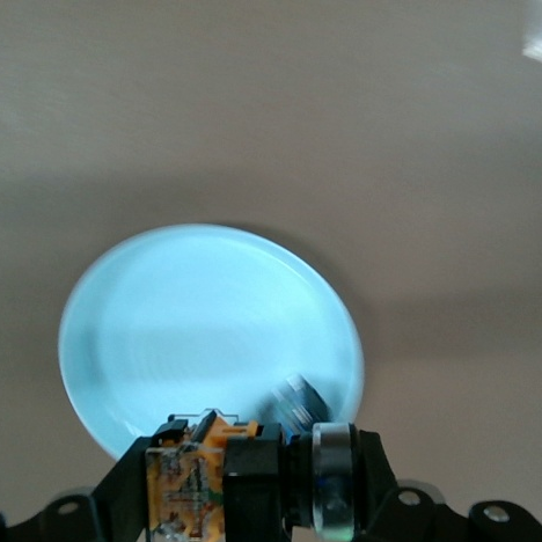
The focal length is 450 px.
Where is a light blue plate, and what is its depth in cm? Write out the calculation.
Pixel: (202, 324)
Opposite edges: (60, 354), (349, 313)
Size in the image = √((349 − 60)² + (354 − 313)²) = 292 px
Real size ≈ 18.1 cm
Distance from the camera = focal length × real size / size in the image = 450 × 18.1 / 292 = 27.9 cm
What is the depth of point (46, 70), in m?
0.244
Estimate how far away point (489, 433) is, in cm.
31.3
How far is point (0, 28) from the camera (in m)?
0.238
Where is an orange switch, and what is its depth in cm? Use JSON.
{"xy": [190, 486], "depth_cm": 13.6}
